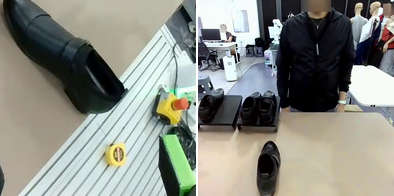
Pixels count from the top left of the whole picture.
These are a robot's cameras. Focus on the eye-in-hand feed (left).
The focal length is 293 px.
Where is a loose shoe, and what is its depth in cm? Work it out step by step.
Location: (62, 53)
Edge pixels: (43, 67), (75, 37)
Apparent size = sqrt((75 - 43)**2 + (67 - 37)**2) = 44 px
Real size ~ 7.7 cm
Distance = focal length * real size / apparent size = 293 * 7.7 / 44 = 51.3 cm
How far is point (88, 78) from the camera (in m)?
0.481
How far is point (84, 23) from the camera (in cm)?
63.1
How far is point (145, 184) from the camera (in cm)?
80.5
